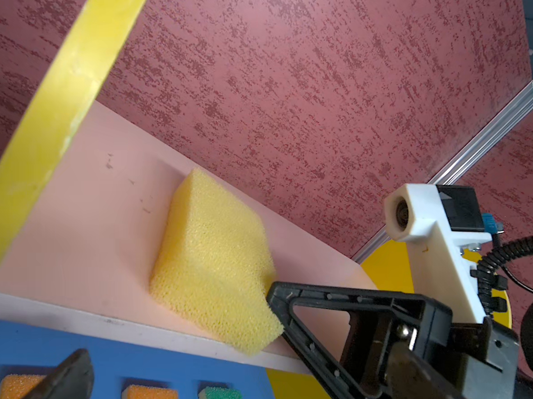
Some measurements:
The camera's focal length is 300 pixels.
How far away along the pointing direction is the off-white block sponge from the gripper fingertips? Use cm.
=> 5.7 cm.
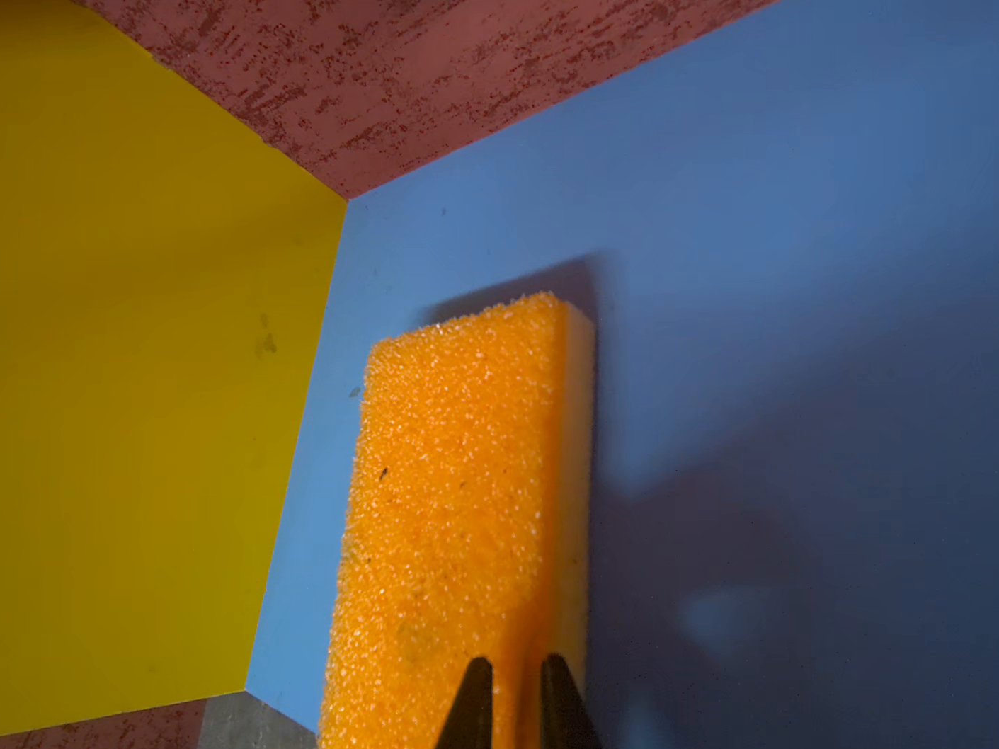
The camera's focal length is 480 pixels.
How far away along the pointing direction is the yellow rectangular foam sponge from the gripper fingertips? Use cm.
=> 2.1 cm.
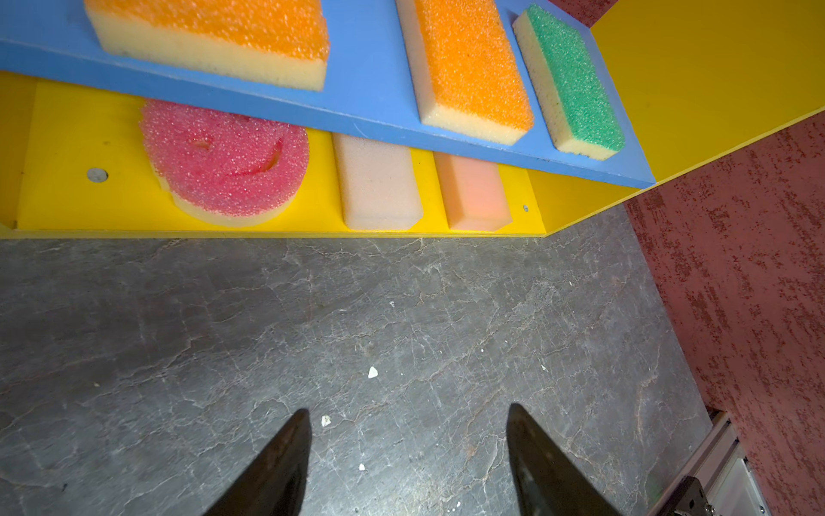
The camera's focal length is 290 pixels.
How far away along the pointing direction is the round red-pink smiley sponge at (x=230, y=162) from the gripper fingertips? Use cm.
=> 14.0 cm.
